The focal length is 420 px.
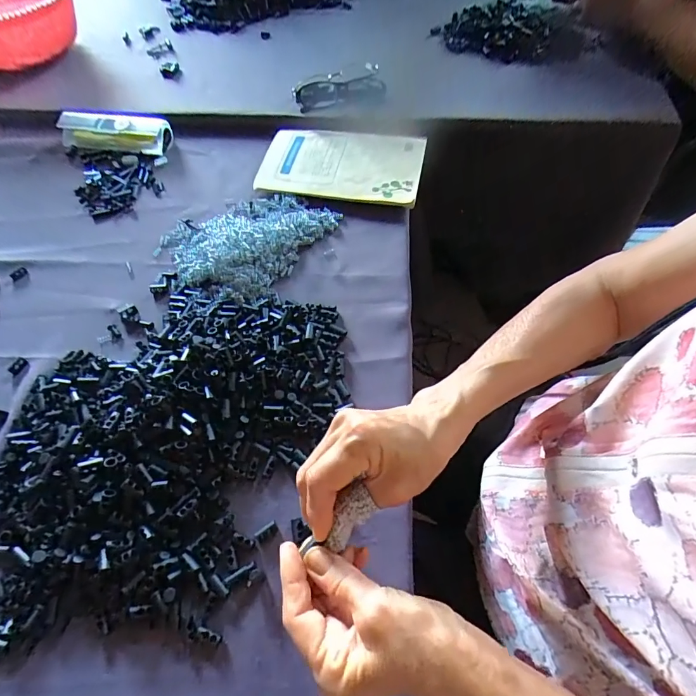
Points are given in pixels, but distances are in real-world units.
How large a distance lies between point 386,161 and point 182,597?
20.72 inches

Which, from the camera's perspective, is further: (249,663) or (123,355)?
(123,355)

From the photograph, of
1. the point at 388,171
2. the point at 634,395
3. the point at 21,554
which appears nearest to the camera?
the point at 634,395

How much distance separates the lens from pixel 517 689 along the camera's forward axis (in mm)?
213

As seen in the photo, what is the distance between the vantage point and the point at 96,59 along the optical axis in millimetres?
726

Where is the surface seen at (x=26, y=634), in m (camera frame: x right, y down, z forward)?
(-0.234, 0.209, 0.304)

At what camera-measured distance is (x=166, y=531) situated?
0.328 m

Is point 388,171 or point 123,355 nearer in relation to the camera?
point 123,355

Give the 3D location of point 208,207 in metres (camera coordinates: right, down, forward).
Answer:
(-0.183, -0.184, 0.545)

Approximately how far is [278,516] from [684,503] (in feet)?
0.886

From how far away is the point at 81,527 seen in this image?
1.065 feet

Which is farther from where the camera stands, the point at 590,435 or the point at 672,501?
the point at 590,435

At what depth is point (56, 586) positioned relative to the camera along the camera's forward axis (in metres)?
0.314

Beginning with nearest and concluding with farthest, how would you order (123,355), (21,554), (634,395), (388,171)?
(634,395) → (21,554) → (123,355) → (388,171)

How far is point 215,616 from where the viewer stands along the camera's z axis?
30.8 cm

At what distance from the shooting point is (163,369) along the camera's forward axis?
382 mm

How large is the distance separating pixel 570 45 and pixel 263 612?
88.7 cm

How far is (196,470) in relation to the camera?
1.134 feet

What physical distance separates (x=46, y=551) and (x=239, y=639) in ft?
0.531

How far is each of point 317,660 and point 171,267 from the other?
0.418m

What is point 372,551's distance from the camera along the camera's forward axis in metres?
0.329

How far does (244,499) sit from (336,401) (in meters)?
0.114

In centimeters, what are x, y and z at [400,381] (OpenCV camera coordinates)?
(5.1, 3.2, 40.4)
